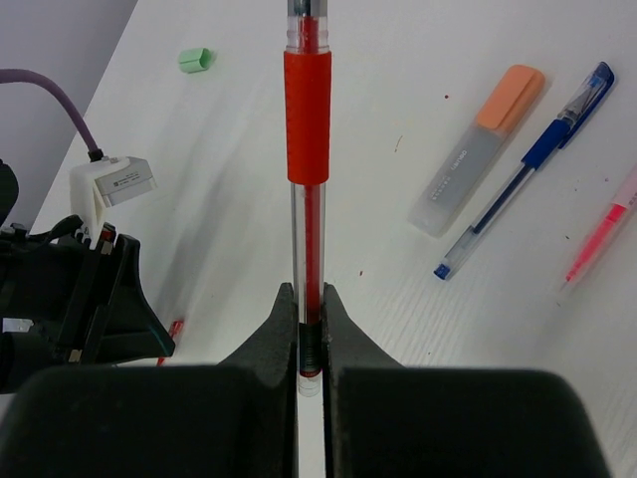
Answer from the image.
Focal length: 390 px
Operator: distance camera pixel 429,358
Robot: ~23.6 centimetres
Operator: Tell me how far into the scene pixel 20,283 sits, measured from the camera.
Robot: ~25.5 centimetres
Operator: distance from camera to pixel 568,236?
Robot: ~21.2 centimetres
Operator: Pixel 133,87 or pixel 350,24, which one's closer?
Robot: Pixel 350,24
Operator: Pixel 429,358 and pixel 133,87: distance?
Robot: ~50.8 centimetres
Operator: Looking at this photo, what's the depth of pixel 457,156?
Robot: ~24.8 centimetres
